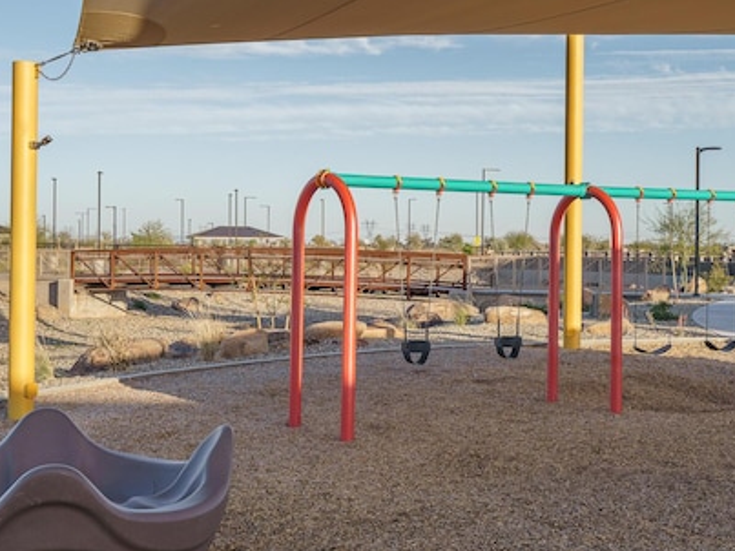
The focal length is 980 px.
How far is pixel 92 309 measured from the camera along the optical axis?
23097 millimetres

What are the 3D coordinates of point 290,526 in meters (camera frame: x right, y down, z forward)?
(-0.36, 1.17, 4.63)

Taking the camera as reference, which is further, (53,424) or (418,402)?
(418,402)

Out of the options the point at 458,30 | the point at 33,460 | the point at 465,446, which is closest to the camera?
the point at 33,460

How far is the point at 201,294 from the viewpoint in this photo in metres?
28.1

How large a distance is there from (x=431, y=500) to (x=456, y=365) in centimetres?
510

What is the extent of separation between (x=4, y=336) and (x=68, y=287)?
3230mm

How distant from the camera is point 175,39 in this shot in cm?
757

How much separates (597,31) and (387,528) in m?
4.92

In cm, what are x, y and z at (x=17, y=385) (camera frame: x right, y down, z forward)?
(-257, 81, 725)

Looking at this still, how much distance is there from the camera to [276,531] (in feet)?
14.9

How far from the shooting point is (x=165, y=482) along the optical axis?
4326 millimetres

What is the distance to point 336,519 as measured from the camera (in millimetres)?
4762

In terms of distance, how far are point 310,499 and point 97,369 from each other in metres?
6.58

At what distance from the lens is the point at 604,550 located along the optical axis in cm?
432

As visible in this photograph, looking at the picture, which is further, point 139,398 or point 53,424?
point 139,398

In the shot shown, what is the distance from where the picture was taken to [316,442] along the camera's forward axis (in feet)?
21.4

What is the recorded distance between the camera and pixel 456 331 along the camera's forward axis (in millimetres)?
14491

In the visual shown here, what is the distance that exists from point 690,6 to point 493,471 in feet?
11.2

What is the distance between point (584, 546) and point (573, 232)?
270 inches

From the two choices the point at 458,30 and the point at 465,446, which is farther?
the point at 458,30

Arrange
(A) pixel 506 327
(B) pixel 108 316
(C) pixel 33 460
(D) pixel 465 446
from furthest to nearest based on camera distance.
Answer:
(B) pixel 108 316 > (A) pixel 506 327 > (D) pixel 465 446 > (C) pixel 33 460

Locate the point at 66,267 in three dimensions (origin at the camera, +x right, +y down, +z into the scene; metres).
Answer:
(-8.20, -0.23, 26.81)
